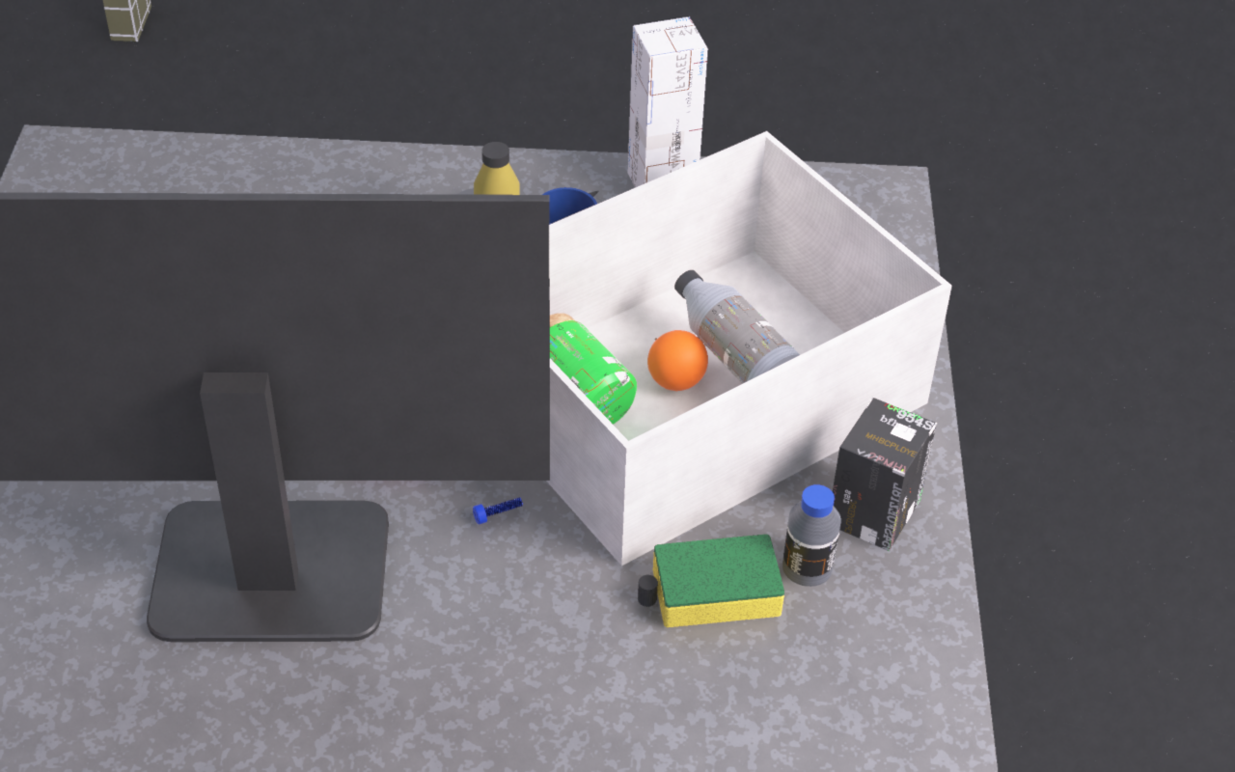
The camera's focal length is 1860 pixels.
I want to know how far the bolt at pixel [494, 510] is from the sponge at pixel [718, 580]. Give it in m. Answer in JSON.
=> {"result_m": 0.24}
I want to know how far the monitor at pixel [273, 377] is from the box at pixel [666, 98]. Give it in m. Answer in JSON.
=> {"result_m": 0.68}
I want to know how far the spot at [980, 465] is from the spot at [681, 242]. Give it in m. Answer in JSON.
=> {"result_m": 0.95}
